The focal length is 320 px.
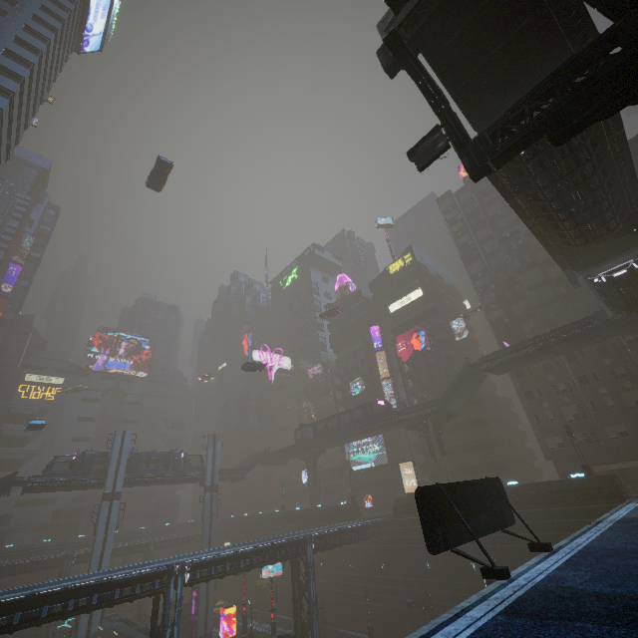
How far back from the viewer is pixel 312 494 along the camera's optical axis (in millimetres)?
56500

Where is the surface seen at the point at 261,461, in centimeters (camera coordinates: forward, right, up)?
(6119, -1099, -2725)

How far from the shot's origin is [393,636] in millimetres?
37281

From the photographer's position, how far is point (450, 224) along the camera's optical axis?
188ft

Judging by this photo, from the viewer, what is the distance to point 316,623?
30594 millimetres

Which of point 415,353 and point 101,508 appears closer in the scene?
point 101,508

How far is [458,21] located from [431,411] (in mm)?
38328

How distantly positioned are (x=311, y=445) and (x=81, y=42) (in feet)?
246

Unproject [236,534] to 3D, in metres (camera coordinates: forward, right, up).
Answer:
(65.19, -16.81, -44.10)

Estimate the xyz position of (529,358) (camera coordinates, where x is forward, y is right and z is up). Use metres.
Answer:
(36.06, 23.84, -4.45)

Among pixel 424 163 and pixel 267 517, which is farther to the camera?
pixel 267 517

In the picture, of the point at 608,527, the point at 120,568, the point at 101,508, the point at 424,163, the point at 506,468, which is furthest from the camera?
the point at 506,468

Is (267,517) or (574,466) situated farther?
(267,517)

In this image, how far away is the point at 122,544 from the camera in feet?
200

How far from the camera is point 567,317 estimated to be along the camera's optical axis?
4041 centimetres

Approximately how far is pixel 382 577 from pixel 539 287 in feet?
141

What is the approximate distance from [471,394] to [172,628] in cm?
3871

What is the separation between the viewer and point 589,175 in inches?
654

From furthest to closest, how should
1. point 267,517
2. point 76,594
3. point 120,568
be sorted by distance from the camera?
point 267,517, point 120,568, point 76,594

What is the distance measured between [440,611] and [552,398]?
1098 inches

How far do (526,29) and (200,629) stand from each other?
2607 inches

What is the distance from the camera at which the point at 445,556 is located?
116ft

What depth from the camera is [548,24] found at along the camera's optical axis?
42.8 ft
